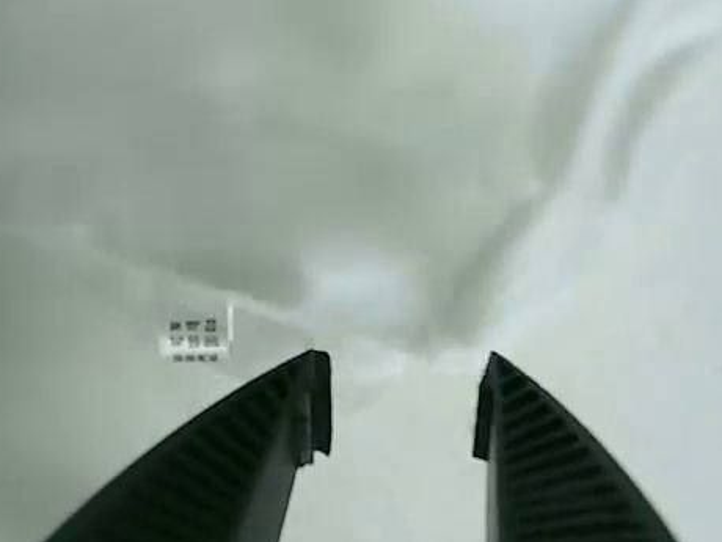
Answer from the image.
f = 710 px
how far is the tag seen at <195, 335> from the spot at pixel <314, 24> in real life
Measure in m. Around 0.087 m.
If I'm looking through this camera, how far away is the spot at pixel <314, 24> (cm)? Maybe 14.7 cm.
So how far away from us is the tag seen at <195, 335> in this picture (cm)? The depth is 18.9 cm.
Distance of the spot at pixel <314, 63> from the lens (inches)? It's roughly 5.9 in from the lens.
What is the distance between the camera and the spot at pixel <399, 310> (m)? Estimated at 0.181 m.
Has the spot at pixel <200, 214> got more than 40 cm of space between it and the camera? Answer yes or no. no
